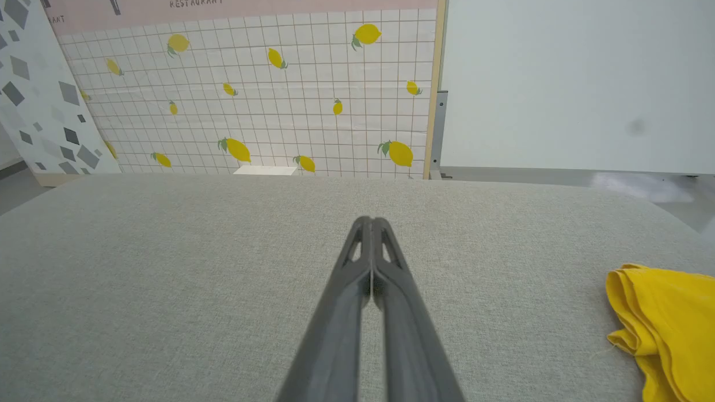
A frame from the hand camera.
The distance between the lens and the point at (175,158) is 1.086 meters.
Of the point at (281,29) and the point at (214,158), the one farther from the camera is the point at (214,158).
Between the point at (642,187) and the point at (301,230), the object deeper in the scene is the point at (642,187).
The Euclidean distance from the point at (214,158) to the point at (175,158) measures 0.167 meters.
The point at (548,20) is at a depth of 0.825 meters.
